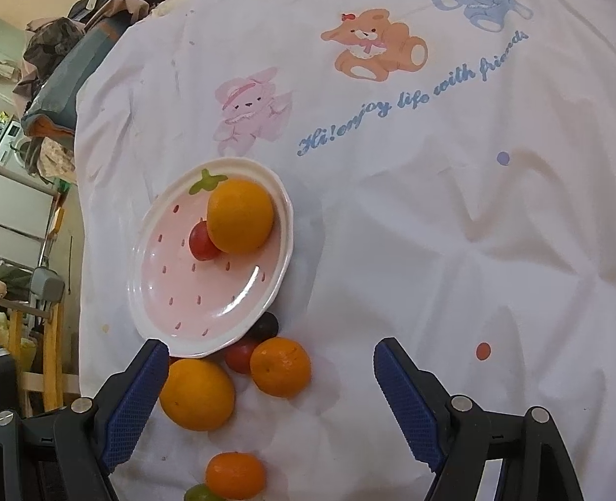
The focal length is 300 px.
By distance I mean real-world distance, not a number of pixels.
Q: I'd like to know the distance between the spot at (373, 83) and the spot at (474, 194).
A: approximately 144mm
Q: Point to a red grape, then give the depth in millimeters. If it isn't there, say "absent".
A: (203, 240), 264mm
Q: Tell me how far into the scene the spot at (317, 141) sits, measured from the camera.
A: approximately 263mm
